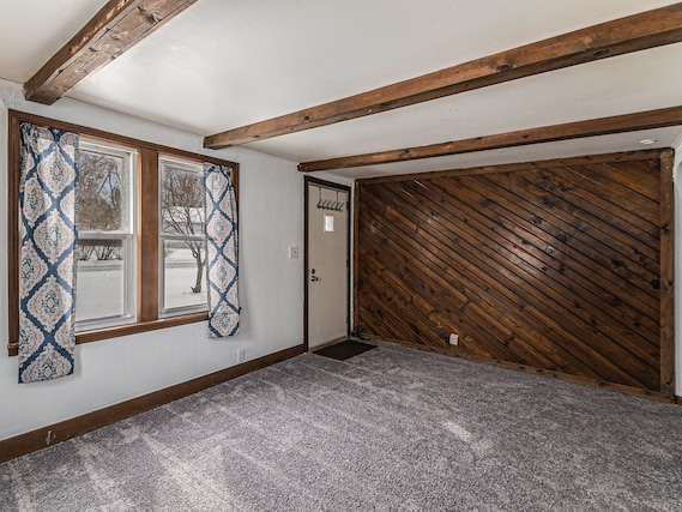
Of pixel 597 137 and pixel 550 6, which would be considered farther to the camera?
pixel 597 137

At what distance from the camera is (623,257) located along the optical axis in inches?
142

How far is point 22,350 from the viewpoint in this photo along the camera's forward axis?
2.34 meters

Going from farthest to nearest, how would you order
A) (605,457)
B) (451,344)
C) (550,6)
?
1. (451,344)
2. (605,457)
3. (550,6)

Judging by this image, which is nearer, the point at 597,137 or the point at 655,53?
the point at 655,53

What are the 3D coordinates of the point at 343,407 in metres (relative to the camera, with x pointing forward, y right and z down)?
(3.12, 0.02, 1.32)

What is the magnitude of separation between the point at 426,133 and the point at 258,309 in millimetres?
2539

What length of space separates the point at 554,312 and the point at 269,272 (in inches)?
128

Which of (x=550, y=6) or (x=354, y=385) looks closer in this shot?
(x=550, y=6)

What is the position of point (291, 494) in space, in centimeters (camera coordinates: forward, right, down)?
(201, -28, 134)

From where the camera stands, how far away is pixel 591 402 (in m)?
3.28

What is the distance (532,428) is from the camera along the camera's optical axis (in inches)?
109

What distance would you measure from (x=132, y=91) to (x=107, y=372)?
208cm

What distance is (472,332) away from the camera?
4.49 metres

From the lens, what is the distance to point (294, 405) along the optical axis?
10.3 feet

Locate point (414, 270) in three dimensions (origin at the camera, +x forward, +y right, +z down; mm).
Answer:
(4972, 1021, 201)

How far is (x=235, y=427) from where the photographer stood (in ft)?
9.03

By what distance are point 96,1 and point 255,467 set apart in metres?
2.57

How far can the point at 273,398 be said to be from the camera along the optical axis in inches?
129

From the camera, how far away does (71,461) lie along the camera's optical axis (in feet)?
7.58

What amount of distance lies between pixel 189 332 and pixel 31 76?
7.27 ft

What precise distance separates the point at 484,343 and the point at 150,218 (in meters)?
3.92

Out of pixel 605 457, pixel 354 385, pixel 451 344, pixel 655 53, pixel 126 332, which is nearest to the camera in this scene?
pixel 655 53
